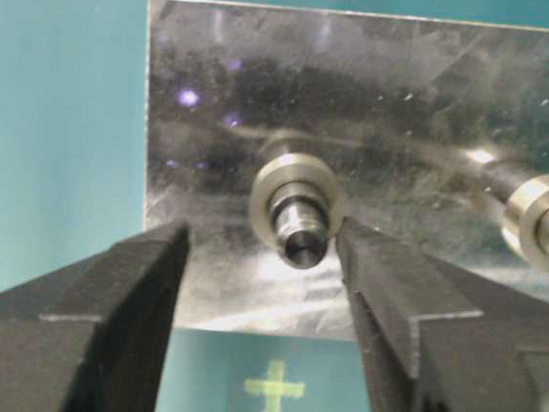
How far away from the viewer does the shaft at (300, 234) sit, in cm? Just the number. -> 15.4
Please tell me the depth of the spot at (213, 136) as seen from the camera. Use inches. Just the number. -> 7.1
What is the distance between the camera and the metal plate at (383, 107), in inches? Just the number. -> 7.1
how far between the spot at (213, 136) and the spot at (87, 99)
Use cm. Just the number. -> 5.0
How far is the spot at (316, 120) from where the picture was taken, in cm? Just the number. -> 18.0
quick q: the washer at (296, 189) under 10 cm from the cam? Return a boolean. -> false
